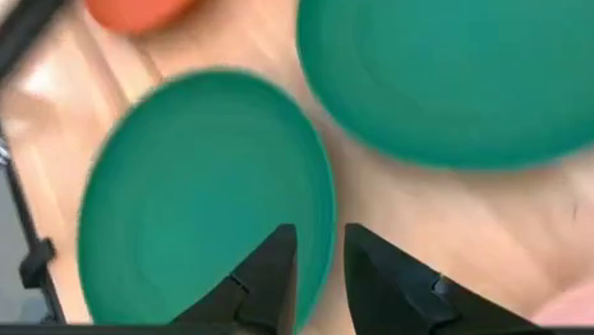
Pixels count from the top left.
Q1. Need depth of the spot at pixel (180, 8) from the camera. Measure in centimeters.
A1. 39.0cm

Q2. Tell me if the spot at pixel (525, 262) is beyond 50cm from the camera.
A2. no

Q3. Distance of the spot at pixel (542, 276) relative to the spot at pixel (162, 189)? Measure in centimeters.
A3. 30.3cm

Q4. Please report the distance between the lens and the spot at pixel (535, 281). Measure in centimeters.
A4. 25.2cm

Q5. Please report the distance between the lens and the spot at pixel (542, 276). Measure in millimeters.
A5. 251mm

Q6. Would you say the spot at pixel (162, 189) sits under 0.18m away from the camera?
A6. no

